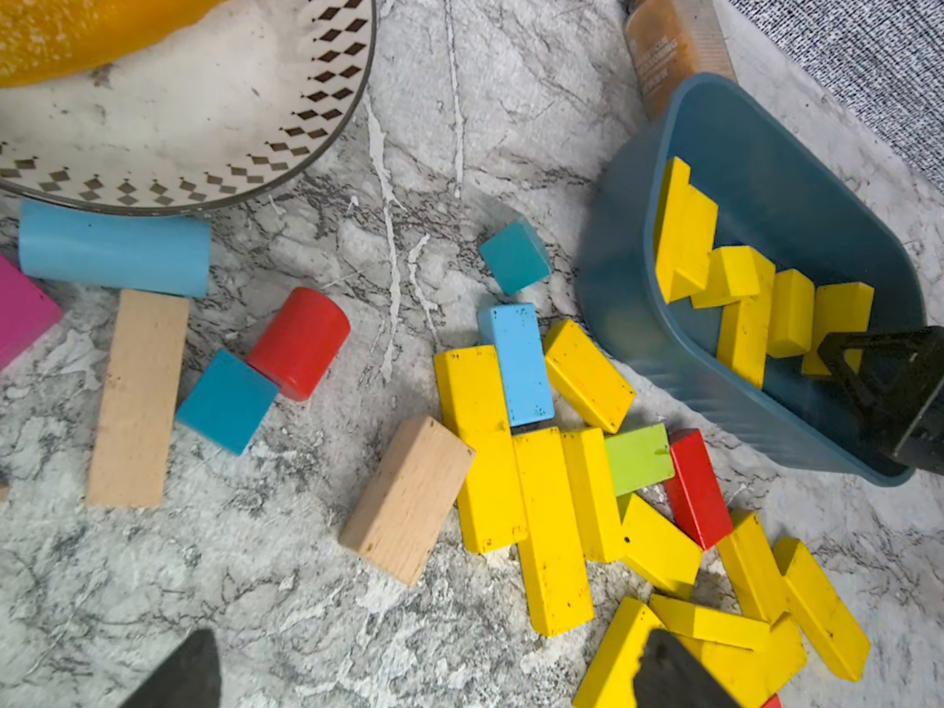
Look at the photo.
TCP to the blue tub at 789,213 along tool axis: 12.0 inches
sideways and up-down TCP shift to the patterned plate at 186,126: Left 3.8 inches, up 2.4 inches
side shift to align with the blue tub at 789,213: Right 9.8 inches
gripper lateral delta to the yellow cube at 794,287: Right 9.6 inches
